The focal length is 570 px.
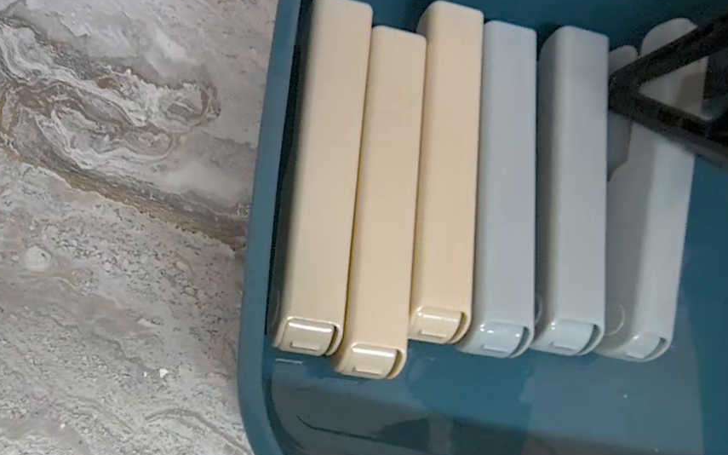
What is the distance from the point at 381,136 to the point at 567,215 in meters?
0.09

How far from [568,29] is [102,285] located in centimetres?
23.5

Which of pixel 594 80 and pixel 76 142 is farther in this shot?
pixel 594 80

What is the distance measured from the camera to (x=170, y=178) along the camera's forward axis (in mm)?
255

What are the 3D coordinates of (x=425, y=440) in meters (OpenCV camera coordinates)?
(0.026, 0.091, 0.257)

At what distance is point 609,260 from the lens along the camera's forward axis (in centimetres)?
27.9

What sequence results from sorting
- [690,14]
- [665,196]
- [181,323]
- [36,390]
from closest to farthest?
[36,390], [181,323], [665,196], [690,14]

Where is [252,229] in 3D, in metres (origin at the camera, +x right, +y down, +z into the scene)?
(-0.037, 0.001, 0.183)

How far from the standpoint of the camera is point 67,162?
23.9cm

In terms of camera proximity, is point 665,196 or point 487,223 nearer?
point 487,223

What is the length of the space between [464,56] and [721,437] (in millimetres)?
219

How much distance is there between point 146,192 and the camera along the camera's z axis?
9.79 inches

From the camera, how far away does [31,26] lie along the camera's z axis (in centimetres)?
25.2

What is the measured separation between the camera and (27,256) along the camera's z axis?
0.725 ft

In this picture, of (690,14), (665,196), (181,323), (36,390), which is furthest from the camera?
(690,14)

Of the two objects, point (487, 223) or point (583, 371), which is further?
point (583, 371)

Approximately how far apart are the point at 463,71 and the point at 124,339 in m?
0.18

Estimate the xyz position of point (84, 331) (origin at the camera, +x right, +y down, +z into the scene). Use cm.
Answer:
(-11.7, 4.0, 22.0)

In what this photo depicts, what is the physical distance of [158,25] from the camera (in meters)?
0.28

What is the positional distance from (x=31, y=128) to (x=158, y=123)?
55 mm

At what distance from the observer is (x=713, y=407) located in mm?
320

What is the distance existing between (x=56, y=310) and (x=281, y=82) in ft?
0.41

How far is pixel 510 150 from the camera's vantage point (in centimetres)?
27.4
